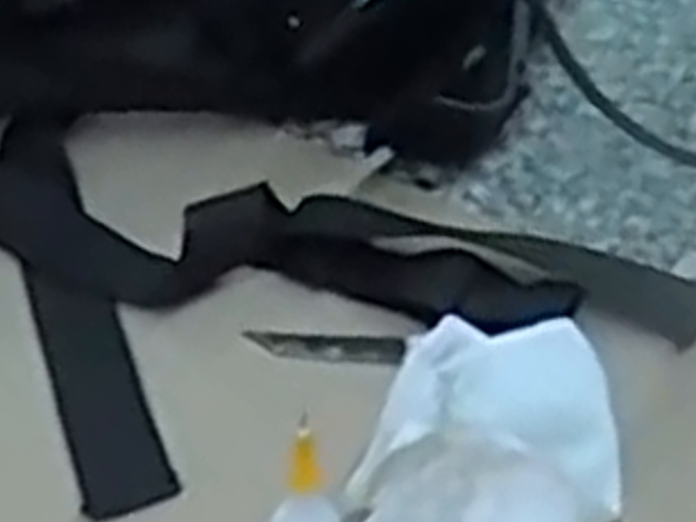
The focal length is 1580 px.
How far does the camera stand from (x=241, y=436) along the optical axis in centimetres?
47.8

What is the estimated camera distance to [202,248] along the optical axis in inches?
20.96

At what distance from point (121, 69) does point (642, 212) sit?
0.192 metres

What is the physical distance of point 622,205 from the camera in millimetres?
548

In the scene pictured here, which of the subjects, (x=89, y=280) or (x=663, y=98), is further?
(x=663, y=98)

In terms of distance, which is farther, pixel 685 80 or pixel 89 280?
pixel 685 80

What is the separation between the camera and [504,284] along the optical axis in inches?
19.79

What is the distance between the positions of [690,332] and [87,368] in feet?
0.611

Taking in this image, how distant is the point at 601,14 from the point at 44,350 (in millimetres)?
264

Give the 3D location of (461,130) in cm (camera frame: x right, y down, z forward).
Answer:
(4.1, -4.7, 56.8)

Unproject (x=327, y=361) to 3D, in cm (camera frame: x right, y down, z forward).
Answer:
(-0.5, 3.1, 49.9)

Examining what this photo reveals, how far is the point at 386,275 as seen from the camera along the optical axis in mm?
516

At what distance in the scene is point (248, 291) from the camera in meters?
0.523

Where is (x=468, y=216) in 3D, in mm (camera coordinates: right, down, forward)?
(42, -15, 547)

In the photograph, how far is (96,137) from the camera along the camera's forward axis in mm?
571

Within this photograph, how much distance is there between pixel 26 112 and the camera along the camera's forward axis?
0.578 metres

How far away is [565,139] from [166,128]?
0.468ft

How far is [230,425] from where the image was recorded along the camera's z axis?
482 millimetres

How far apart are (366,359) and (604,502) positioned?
9.6 cm
